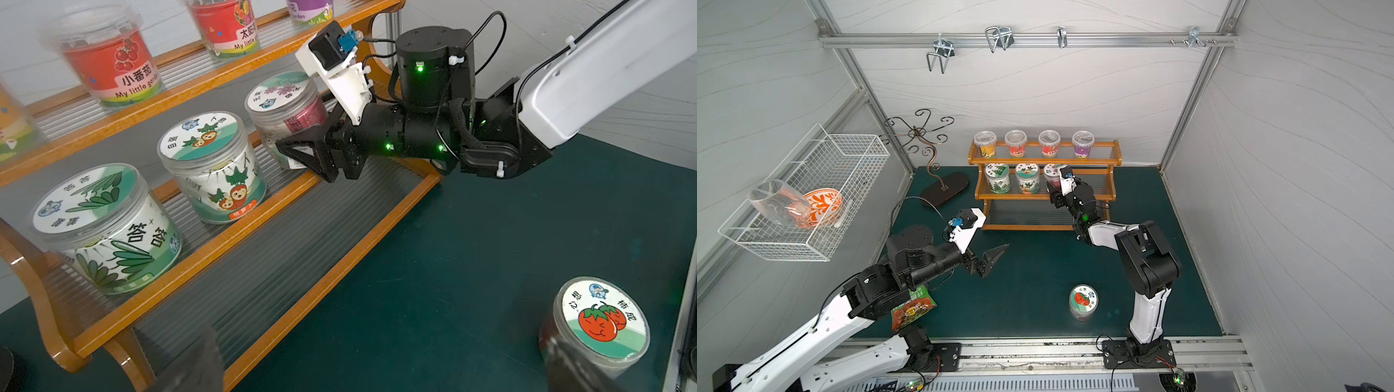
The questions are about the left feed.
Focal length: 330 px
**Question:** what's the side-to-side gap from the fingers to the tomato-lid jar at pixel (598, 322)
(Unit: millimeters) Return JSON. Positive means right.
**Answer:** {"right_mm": 214}

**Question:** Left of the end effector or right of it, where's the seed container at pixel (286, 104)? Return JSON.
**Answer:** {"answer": "left"}

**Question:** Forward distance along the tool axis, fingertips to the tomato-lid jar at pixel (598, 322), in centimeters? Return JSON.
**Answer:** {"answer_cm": 16.8}

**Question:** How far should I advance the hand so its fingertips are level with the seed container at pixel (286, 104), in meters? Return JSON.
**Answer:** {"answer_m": 0.279}

